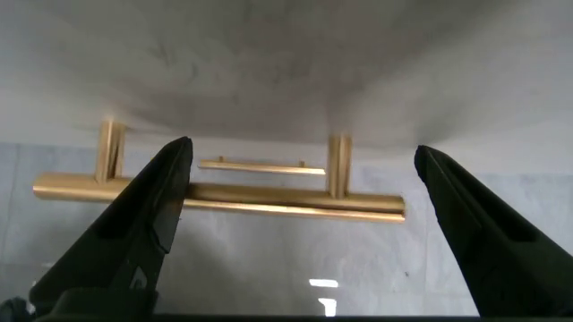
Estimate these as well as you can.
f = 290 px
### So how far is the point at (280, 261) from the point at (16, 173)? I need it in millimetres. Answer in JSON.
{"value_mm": 513}

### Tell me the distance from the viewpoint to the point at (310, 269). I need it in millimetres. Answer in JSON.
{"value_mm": 527}

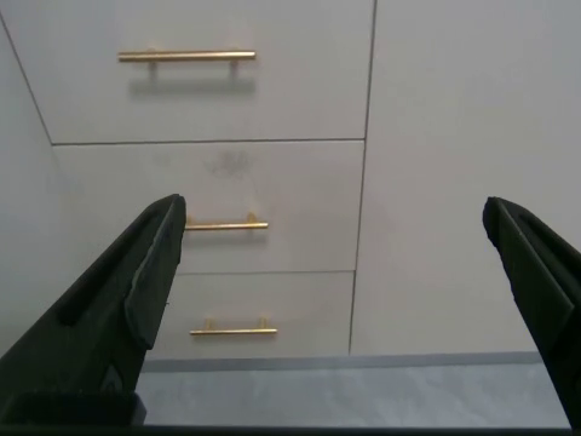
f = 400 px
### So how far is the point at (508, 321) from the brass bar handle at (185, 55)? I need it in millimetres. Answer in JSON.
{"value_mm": 685}

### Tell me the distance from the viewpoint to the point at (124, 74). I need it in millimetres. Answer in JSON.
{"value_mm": 461}

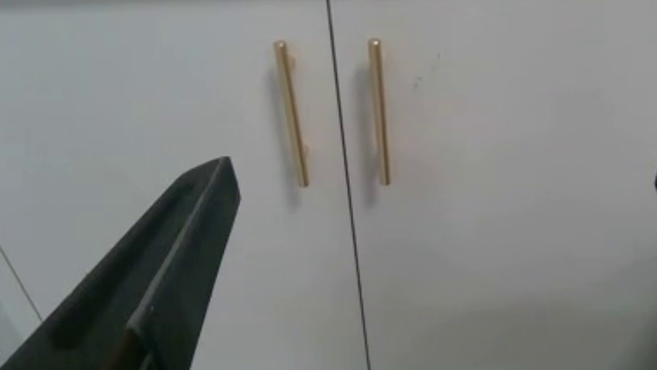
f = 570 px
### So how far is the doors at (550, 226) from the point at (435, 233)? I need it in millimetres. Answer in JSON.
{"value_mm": 125}

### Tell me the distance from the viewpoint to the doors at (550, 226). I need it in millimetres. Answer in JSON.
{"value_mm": 590}

